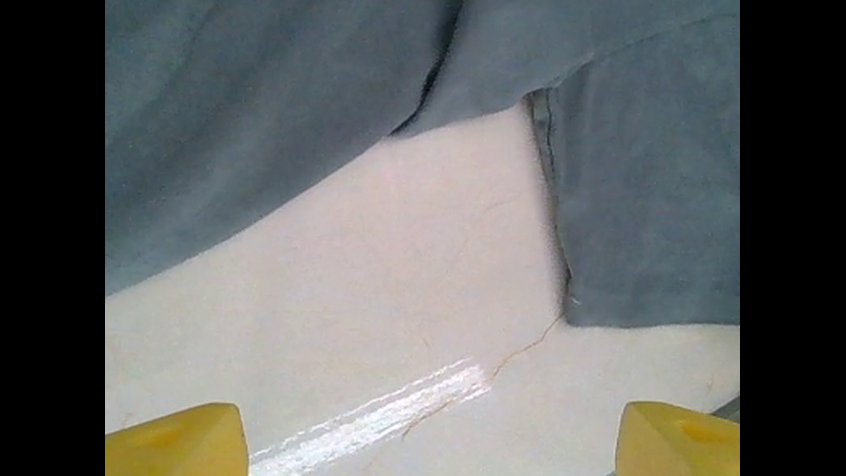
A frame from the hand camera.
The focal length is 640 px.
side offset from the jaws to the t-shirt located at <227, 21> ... Left by 0.07m
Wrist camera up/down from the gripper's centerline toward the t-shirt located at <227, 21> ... Up
